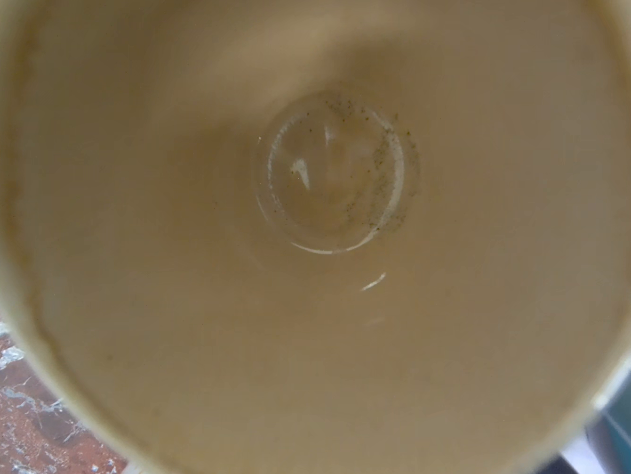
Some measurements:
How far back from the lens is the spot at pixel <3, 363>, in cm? ~17.1 centimetres
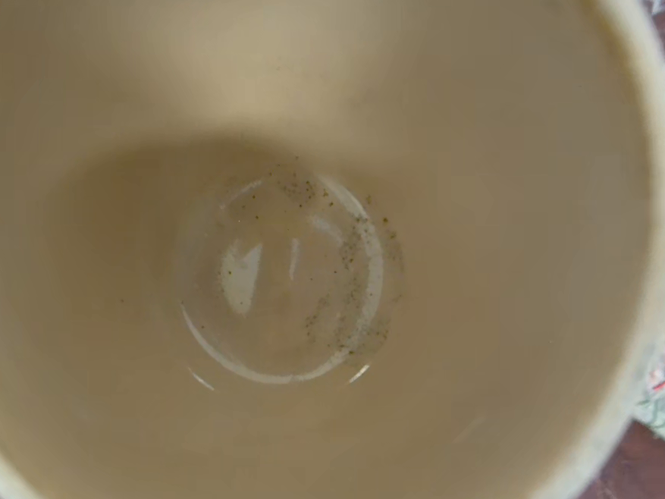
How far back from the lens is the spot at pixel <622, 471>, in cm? ~15.0 centimetres
